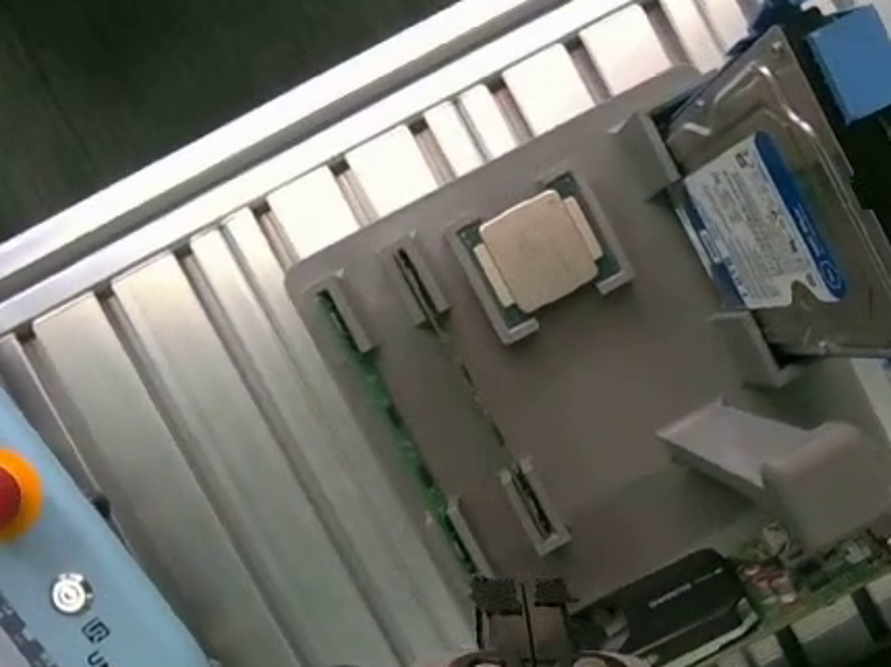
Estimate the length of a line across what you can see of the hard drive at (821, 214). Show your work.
True size ≈ 10.4 cm
Opposite edges: (747, 38), (882, 357)
Apparent size = √((882 − 747)² + (357 − 38)²) = 346 px
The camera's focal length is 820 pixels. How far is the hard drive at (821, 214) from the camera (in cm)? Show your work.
Distance = focal length × true size / apparent size = 820 × 10.4 / 346 = 24.6 cm
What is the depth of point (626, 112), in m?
0.364
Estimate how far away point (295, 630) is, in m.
0.368
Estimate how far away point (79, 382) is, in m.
0.362
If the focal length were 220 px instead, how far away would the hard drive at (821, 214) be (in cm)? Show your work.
Distance = focal length × true size / apparent size = 220 × 10.4 / 346 = 6.6 cm
